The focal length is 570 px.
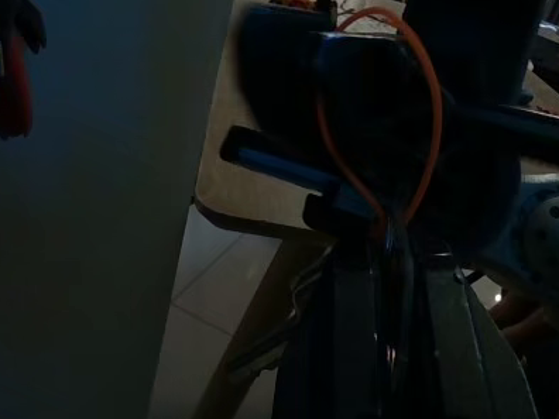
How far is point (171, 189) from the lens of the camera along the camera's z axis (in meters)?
0.408

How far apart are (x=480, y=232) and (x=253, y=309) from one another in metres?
0.443

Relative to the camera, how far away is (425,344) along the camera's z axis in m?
0.077

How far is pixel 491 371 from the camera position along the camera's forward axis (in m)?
0.072

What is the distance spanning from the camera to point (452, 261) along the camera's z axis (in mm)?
90

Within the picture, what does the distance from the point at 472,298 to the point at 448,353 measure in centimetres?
1.3

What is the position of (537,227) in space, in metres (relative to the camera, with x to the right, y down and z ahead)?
(0.108, 0.008, 0.224)

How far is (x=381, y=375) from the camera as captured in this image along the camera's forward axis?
71mm

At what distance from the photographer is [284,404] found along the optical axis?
0.238 ft

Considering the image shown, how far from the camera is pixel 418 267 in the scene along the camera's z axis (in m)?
0.088

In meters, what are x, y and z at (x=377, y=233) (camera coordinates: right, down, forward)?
(0.018, 0.004, 0.100)

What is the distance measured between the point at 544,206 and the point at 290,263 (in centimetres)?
34.5

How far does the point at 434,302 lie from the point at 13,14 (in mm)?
169

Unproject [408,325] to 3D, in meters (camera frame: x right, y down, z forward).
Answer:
(0.020, 0.018, 0.085)

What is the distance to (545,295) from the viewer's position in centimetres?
23.7

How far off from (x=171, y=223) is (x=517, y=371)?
38.0 centimetres

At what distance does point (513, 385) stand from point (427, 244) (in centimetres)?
2.9

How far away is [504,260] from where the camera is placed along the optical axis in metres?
0.233
